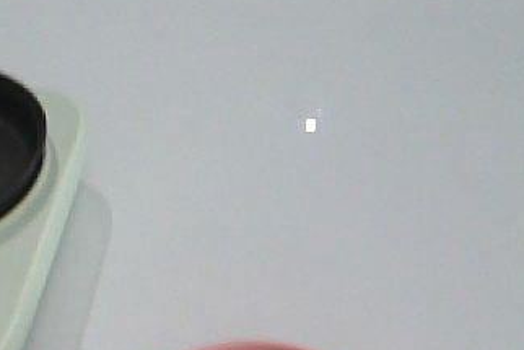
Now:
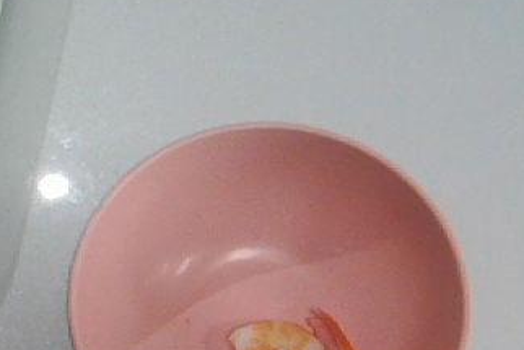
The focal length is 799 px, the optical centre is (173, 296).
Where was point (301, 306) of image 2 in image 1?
out of view
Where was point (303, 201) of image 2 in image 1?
out of view
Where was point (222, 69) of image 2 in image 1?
[220, 306]
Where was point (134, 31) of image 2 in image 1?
[153, 277]
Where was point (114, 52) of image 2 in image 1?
[137, 292]
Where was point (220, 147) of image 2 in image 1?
out of view
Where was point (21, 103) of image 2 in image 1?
[63, 327]
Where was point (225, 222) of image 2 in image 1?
out of view
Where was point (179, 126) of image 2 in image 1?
[186, 347]
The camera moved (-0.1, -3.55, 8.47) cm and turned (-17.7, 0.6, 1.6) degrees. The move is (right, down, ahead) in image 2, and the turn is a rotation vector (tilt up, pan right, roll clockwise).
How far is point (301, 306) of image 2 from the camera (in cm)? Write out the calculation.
Same point in image 1: out of view, so can't triangulate
Depth: about 31.8 cm
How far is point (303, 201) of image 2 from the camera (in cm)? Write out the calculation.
Same point in image 1: out of view, so can't triangulate
Depth: about 31.1 cm
